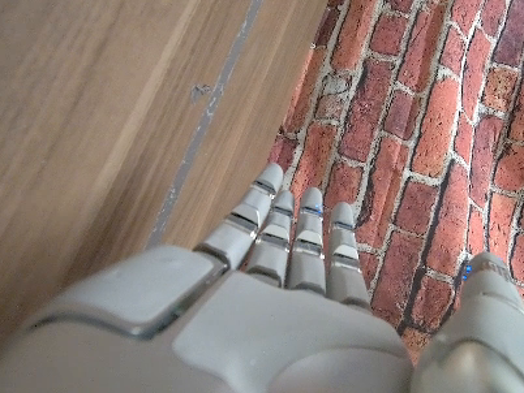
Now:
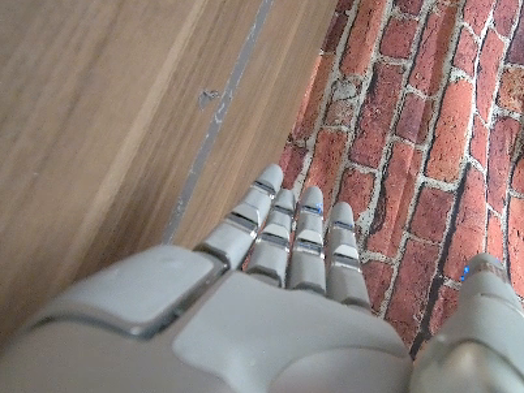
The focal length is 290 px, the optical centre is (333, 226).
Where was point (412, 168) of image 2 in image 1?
[399, 163]
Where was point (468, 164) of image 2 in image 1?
[452, 160]
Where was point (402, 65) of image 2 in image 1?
[391, 62]
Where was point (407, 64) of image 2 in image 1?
[396, 61]
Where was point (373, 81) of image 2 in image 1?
[363, 77]
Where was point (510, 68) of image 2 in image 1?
[495, 68]
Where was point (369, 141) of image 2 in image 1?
[358, 135]
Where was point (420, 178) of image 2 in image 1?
[406, 173]
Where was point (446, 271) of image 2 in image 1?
[429, 262]
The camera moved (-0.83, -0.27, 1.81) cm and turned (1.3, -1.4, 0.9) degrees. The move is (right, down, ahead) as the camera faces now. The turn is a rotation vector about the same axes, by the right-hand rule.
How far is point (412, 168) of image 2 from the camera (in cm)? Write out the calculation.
In image 1: (399, 163)
Lens distortion: small
With the camera's turn undone = (399, 163) rotated by (-1.3, 1.4, -0.9) degrees = (405, 168)
Shift in x = 405 − 412 = -7 px, too small to triangulate
Depth by eye ≈ 50.8 cm
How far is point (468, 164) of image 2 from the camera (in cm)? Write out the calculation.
In image 1: (452, 160)
Lens distortion: small
With the camera's turn undone = (452, 160) rotated by (-1.3, 1.4, -0.9) degrees = (459, 164)
Shift in x = 459 − 468 = -9 px, too small to triangulate
Depth by eye ≈ 50.4 cm
